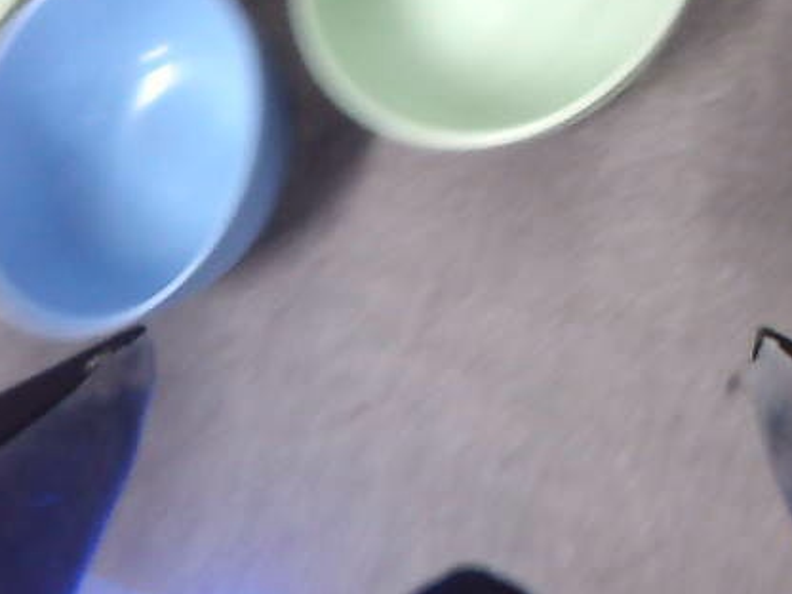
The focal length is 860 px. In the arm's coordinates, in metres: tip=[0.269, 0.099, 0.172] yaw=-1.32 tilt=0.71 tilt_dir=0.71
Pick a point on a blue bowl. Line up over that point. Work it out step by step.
Blue bowl: at (115, 134)
Spot straight below the gripper: (627, 379)
Error right in the picture ≈ -0.212 m
Error up in the picture ≈ 0.102 m
Picture right, in the arm's axes = (cos(yaw), sin(yaw)) = (cos(-1.32), sin(-1.32)) = (0.248, -0.969)
Picture up, in the arm's axes = (-sin(yaw), cos(yaw)) = (0.969, 0.248)
Move = error right × picture right + error up × picture up = -0.212 × (0.248, -0.969) + 0.102 × (0.969, 0.248) = (0.046, 0.231) m
Target = tip + move = (0.269, 0.099) + (0.046, 0.231) = (0.315, 0.330) m
Distance to move = √(0.046² + 0.231²) = 0.236 m
Lined up before the move (within 0.02 m)? 0.236 ≥ 0.02, so no
